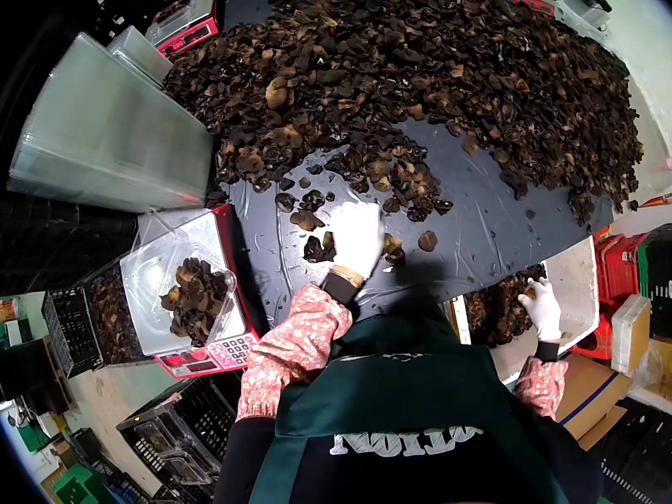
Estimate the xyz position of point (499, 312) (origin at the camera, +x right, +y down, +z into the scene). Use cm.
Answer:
(60.8, 22.4, 80.0)

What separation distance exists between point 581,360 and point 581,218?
128.8cm

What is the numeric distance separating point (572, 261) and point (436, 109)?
832mm

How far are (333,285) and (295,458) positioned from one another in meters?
0.264

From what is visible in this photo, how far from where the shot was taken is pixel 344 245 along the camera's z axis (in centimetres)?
42.4

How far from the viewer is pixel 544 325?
0.343m

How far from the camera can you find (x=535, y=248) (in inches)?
18.36

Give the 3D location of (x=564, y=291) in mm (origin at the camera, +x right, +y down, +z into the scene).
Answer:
(970, 158, 767)

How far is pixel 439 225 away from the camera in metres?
0.486

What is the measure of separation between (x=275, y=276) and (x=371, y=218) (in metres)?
0.225

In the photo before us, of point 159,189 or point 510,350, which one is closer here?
point 159,189

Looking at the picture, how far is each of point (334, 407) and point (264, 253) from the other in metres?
0.360

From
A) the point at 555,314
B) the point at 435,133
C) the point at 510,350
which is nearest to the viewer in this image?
the point at 555,314

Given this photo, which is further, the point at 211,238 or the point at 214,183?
the point at 214,183

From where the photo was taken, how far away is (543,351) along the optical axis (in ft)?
1.098

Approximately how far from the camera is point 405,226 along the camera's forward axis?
19.36 inches

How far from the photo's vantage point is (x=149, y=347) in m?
0.418

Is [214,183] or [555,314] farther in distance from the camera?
[214,183]

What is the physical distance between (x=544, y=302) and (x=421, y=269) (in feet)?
0.880

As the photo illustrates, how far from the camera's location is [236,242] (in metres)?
0.480

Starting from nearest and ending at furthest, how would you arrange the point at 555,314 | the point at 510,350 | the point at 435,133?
the point at 555,314 → the point at 435,133 → the point at 510,350

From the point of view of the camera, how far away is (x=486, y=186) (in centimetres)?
47.6

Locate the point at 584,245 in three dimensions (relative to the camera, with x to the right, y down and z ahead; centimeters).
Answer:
(92.0, -3.7, 62.2)
